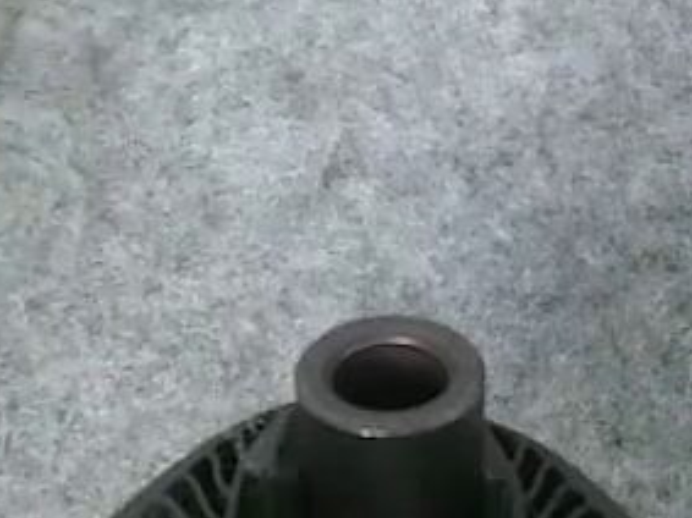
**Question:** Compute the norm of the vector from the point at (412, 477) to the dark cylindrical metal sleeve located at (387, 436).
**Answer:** 6 mm.

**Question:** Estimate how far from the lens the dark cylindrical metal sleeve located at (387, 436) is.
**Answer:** 108 mm.

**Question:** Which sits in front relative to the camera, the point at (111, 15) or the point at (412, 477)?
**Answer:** The point at (412, 477).

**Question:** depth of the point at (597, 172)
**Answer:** 232 mm.

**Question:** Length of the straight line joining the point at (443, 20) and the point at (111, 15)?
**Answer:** 78 mm.

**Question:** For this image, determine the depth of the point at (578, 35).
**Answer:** 243 mm.

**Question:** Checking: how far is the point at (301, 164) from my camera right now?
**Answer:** 243 mm.

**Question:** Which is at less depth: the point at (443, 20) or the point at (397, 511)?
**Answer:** The point at (397, 511).

